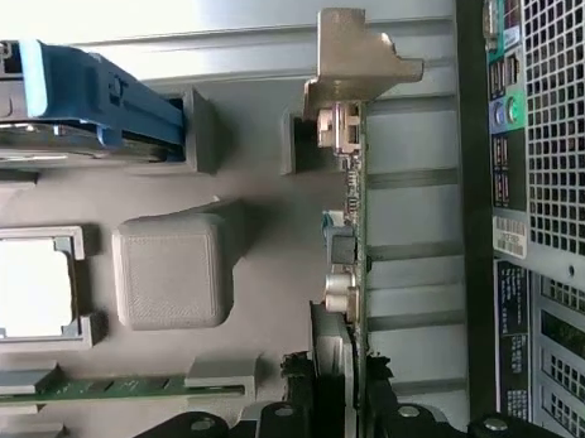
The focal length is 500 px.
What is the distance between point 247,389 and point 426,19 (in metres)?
0.21

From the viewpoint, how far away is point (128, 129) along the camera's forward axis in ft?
0.51

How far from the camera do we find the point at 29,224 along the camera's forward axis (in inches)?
10.48

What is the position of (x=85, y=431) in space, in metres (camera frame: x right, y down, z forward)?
(-0.115, 0.118, 0.276)

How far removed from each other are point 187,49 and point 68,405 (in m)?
0.20

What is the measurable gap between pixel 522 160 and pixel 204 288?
0.16m

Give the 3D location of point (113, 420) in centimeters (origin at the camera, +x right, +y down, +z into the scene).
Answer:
(-9.9, 11.2, 27.5)

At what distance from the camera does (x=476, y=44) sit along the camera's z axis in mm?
244

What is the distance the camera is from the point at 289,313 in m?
0.27

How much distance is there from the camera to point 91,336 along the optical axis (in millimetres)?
259

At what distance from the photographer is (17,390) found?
0.816 ft

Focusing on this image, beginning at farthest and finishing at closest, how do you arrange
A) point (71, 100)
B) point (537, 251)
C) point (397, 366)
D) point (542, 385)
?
point (397, 366)
point (542, 385)
point (537, 251)
point (71, 100)

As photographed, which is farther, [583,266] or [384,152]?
[384,152]

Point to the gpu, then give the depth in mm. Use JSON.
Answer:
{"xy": [343, 244], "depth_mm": 145}

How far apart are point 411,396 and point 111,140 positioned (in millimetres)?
219

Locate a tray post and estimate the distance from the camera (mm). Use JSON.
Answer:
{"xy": [288, 147], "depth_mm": 225}

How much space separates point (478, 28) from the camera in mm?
243

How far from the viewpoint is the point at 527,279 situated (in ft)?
0.84

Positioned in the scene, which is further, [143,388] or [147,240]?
[143,388]
